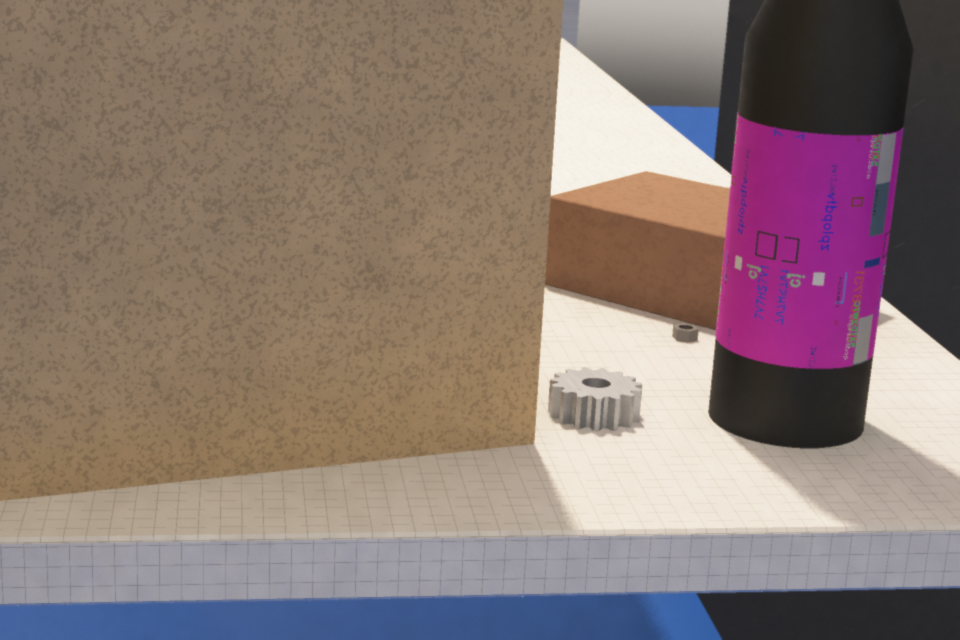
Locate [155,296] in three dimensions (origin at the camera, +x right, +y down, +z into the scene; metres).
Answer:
(-0.133, -0.010, 0.680)

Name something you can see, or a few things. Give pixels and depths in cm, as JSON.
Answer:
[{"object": "gear", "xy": [595, 399], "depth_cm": 78.6}]

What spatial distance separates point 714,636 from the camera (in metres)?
2.090

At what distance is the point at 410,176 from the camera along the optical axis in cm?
70.7

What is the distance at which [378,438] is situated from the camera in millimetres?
739

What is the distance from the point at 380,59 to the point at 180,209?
103 millimetres

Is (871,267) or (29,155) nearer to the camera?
(29,155)

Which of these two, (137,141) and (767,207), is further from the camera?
(767,207)

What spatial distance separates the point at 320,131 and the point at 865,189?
24.9 centimetres

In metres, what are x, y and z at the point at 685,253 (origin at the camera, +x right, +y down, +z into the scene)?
(0.118, -0.038, 0.951)

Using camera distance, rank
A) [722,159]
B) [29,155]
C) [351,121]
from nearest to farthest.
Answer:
[29,155] < [351,121] < [722,159]

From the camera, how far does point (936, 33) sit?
57.32 inches

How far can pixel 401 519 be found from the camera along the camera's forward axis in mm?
684

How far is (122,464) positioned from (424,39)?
0.218 metres

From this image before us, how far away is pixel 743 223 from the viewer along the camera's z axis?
2.527 ft

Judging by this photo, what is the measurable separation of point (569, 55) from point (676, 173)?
60.4cm

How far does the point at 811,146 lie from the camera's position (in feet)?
2.427

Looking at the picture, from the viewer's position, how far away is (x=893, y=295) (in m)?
1.548
